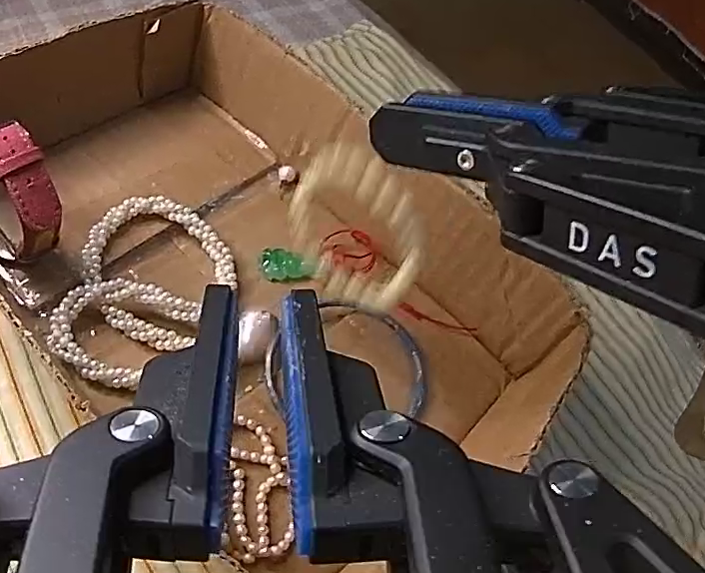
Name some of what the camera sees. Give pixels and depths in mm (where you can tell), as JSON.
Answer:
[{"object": "open cardboard box", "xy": [529, 288], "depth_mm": 266}, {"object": "white pearl necklace", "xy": [144, 288]}, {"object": "metal bangle", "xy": [397, 349]}, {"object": "cream bead bracelet", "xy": [359, 223]}, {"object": "single pearl", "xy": [254, 331], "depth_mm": 255}, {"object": "red-strapped watch", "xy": [14, 185], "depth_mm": 200}]

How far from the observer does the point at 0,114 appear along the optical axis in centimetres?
23.9

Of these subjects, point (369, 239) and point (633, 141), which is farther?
point (369, 239)

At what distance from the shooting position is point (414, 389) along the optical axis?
271mm

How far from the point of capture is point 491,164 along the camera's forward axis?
0.143 metres

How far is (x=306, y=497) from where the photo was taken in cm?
8.0

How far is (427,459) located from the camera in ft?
0.270

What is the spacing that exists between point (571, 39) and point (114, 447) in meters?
1.453

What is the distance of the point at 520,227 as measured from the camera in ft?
0.387

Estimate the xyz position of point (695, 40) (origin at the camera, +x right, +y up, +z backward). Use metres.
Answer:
(0.884, 0.548, -1.281)

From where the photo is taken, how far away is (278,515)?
0.728 ft

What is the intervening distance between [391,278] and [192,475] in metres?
0.229

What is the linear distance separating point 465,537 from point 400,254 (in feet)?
0.779

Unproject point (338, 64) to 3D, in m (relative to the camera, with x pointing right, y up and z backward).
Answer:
(-0.008, 0.145, -0.385)

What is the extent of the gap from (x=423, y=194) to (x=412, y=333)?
6.4 centimetres

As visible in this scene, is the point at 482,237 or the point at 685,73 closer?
the point at 482,237

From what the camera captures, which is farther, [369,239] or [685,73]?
[685,73]

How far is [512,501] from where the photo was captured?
8.0 centimetres
